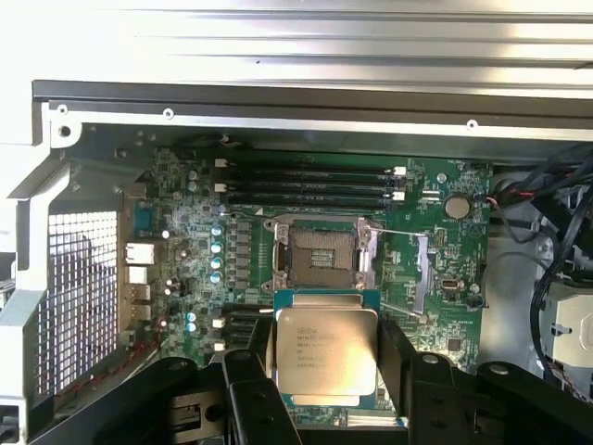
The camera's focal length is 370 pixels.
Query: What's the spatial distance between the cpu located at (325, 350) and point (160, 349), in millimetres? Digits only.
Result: 245
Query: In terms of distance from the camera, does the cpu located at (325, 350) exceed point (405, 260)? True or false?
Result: False.
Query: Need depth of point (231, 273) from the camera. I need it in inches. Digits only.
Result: 12.8
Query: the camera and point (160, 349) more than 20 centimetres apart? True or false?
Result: True.
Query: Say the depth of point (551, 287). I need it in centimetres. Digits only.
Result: 28.2
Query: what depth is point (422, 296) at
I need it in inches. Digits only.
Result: 12.7
